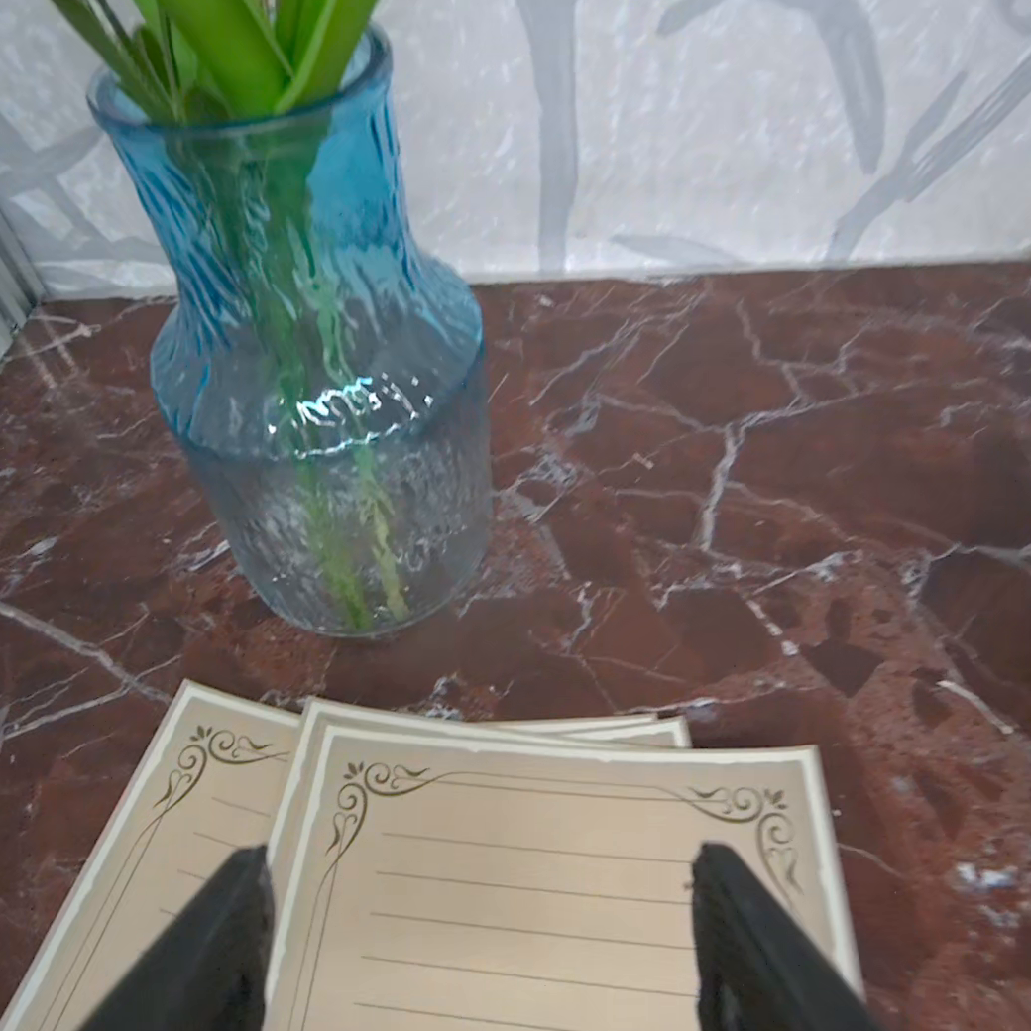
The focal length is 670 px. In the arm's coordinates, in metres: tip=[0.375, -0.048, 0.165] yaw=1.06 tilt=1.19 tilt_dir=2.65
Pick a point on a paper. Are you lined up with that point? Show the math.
Paper: at (482, 967)
Going straight down, the gripper lands at: (502, 1017)
Gap right in the picture ≈ -0.006 m
Gap up in the picture ≈ 0.014 m
Picture right, in the arm's axes = (cos(yaw), sin(yaw)) = (cos(1.06), sin(1.06)) = (0.489, 0.872)
Picture up, in the arm's axes = (-sin(yaw), cos(yaw)) = (-0.872, 0.489)
Move = gap right × picture right + gap up × picture up = -0.006 × (0.489, 0.872) + 0.014 × (-0.872, 0.489) = (-0.015, 0.002) m
Goal = tip + move = (0.375, -0.048) + (-0.015, 0.002) = (0.360, -0.046) m
Length of the move = √((-0.015)² + 0.002²) = 0.015 m
Lined up (within 0.02 m)? 0.015 < 0.02, so yes
